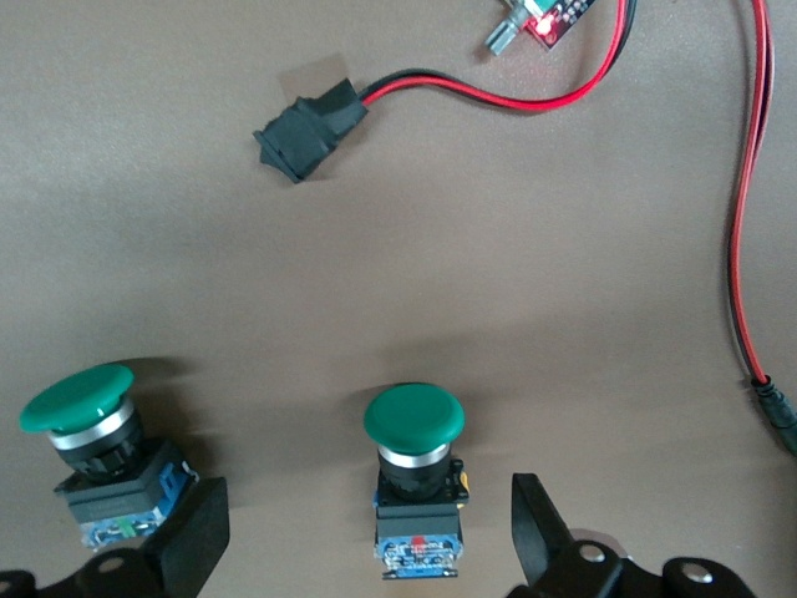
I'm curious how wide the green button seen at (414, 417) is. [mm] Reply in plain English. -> The green button seen at (414, 417) measures 38 mm across.
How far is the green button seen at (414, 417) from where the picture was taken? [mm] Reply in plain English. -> The z-distance from the camera to the green button seen at (414, 417) is 182 mm.
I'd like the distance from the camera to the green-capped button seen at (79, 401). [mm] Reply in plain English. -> The green-capped button seen at (79, 401) sits 177 mm from the camera.
